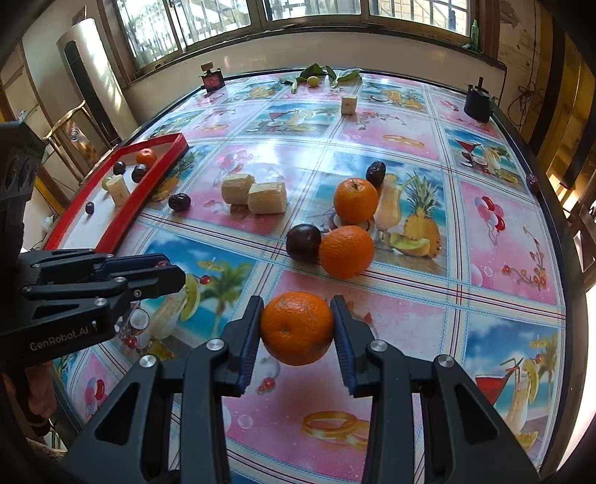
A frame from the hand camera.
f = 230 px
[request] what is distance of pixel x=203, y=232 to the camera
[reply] 198 millimetres.
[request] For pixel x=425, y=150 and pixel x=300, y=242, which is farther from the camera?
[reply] Pixel x=425, y=150.
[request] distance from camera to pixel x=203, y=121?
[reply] 357 millimetres.
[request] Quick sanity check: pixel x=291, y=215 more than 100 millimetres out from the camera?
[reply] Yes.
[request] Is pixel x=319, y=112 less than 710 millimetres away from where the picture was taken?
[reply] Yes.
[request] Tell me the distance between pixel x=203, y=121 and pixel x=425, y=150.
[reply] 372 millimetres.
